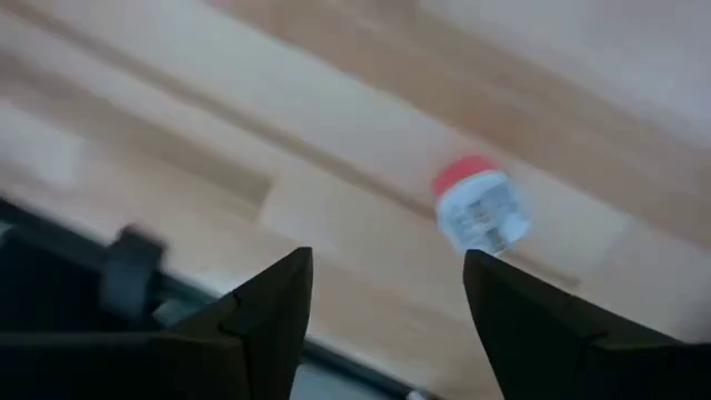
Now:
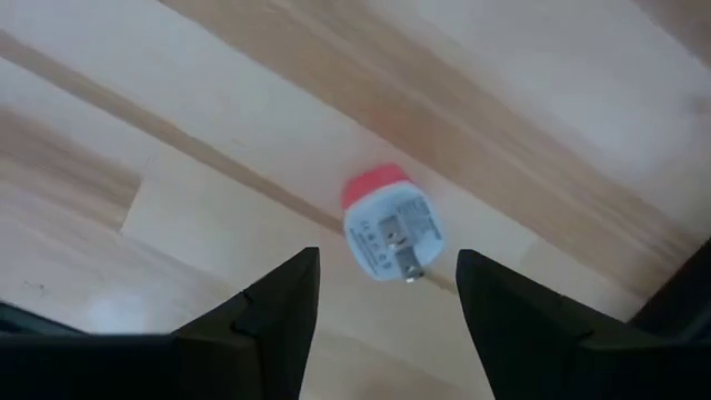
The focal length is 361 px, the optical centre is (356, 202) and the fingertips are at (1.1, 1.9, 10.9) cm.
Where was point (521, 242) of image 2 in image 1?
[612, 223]
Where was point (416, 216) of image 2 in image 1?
[500, 200]
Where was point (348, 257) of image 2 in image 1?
[440, 237]
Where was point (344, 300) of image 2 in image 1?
[438, 277]
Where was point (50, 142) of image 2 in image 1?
[209, 158]
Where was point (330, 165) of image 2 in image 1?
[422, 159]
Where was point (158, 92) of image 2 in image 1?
[284, 113]
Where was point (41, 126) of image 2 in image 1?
[204, 146]
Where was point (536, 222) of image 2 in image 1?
[620, 202]
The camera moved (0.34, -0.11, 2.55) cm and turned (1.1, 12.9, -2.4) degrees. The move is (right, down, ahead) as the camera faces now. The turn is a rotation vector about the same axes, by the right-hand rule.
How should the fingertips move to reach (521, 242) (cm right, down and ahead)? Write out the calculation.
Same point in image 1: (612, 223)
Lens distortion: small, but the point shifts too little to triangulate reliably
Depth ≈ 15.7 cm
Right of the camera = (x − centre x) × depth ÷ focal length = (521 − 356) × 15.7 ÷ 361 = 7.2 cm
Down from the camera = (y − centre y) × depth ÷ focal length = (242 − 202) × 15.7 ÷ 361 = 1.7 cm
Offset = (right, down, depth) − fingertips = (7.2, 1.7, 15.7) − (1.1, 1.9, 10.9) = (6.1, -0.2, 4.8) cm
Between the fingers? no
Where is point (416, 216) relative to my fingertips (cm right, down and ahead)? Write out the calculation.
Same point in image 1: (500, 200)
Lens distortion: small
Without the rotation = (500, 200) rotated by (-1.1, -12.9, 2.4) degrees = (412, 211)
Shift in y = 211 − 216 = -5 px, too small to triangulate
Depth ≈ 10.9 cm
Right of the camera = (x − centre x) × depth ÷ focal length = (416 − 356) × 10.9 ÷ 361 = 1.8 cm
Down from the camera = (y − centre y) × depth ÷ focal length = (216 − 202) × 10.9 ÷ 361 = 0.4 cm
Offset = (right, down, depth) − fingertips = (1.8, 0.4, 10.9) − (1.1, 1.9, 10.9) = (0.7, -1.5, 0.0) cm
Between the fingers? maybe
